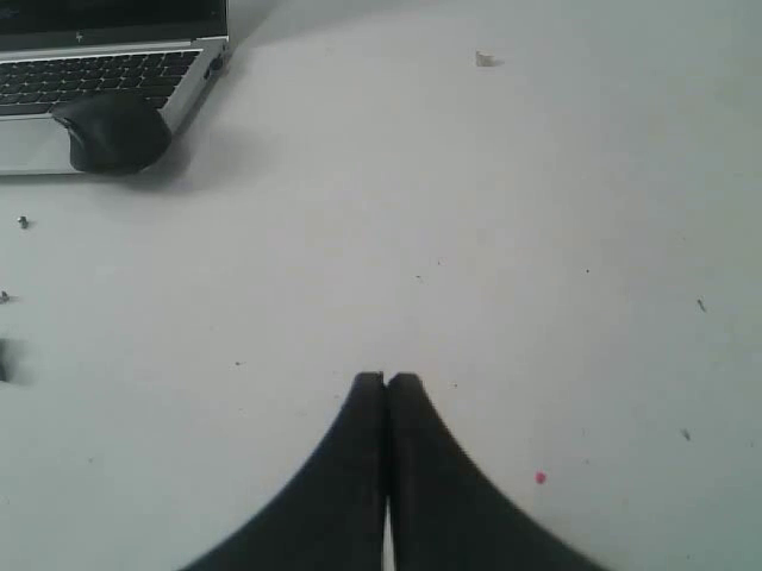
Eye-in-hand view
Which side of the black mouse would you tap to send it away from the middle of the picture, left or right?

right

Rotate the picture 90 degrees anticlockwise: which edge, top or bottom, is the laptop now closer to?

bottom

